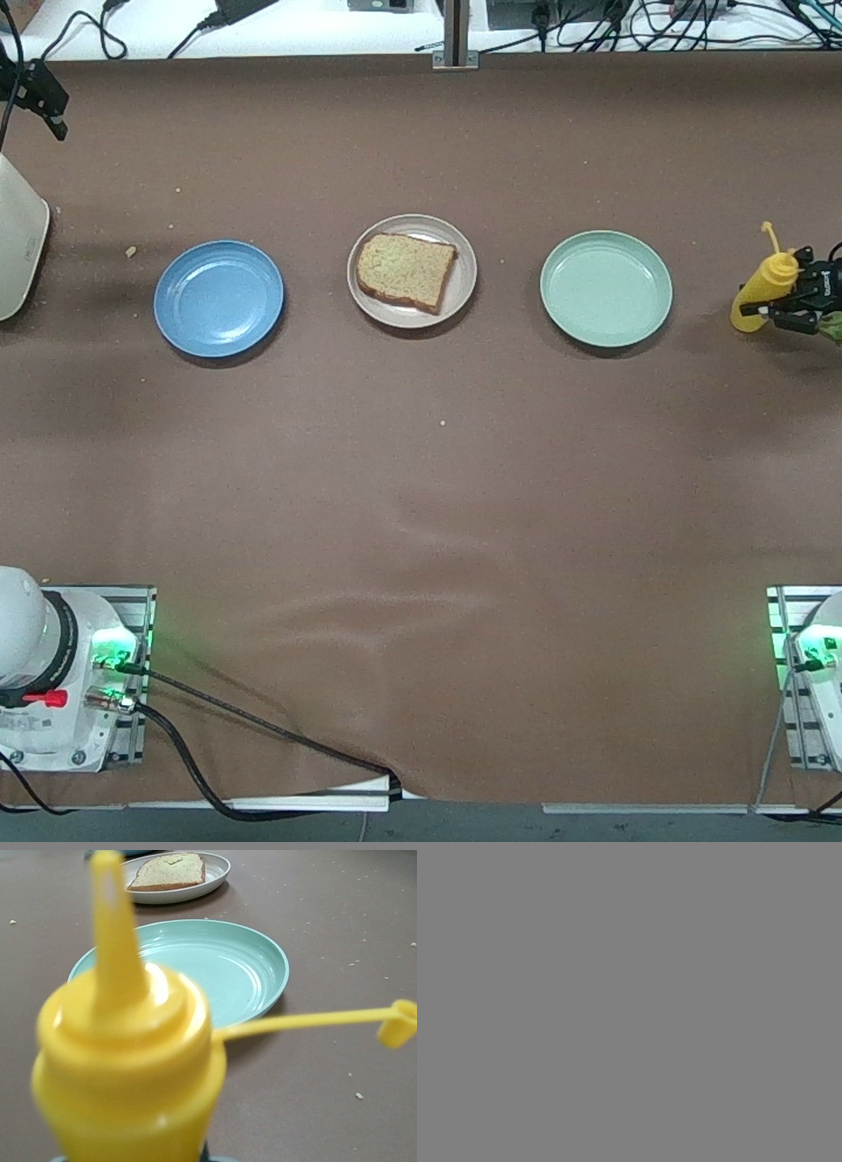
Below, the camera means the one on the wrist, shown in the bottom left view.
(1) Distance from the end of the fingers to the yellow squeeze bottle @ column 127, row 1093, please.
Solution: approx. 11.4cm
